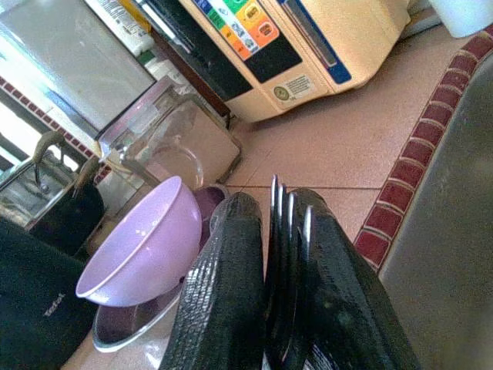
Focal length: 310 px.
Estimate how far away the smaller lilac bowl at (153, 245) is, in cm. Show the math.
True size ≈ 12.2 cm
Edge pixels: (105, 305), (194, 197)
Size in the image = √((194 − 105)² + (305 − 197)²) = 140 px
Distance = focal length × true size ÷ size in the image = 310 × 12.2 ÷ 140 = 27.0 cm
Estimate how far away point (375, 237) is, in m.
0.185
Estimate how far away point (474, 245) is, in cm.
22.2
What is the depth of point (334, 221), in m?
0.071
